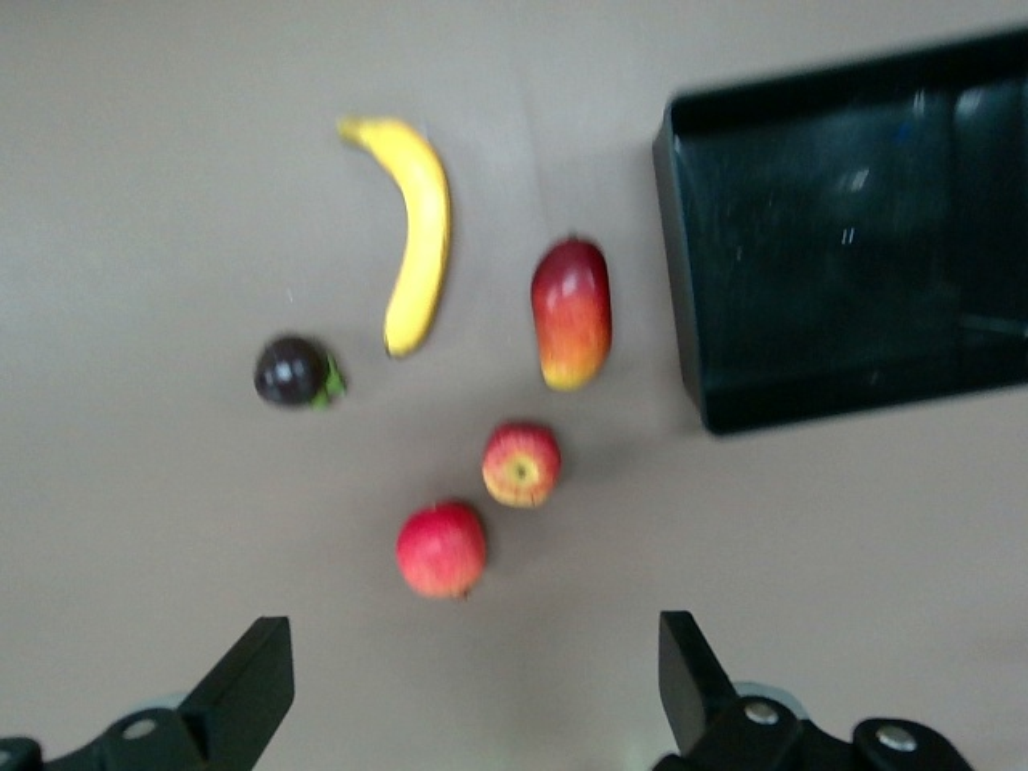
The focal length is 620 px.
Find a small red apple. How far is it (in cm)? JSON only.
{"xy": [522, 453], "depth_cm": 49.8}
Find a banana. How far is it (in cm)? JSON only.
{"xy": [391, 140], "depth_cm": 48.3}
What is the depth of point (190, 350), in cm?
54.9
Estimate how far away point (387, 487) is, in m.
0.575
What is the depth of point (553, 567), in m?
0.591
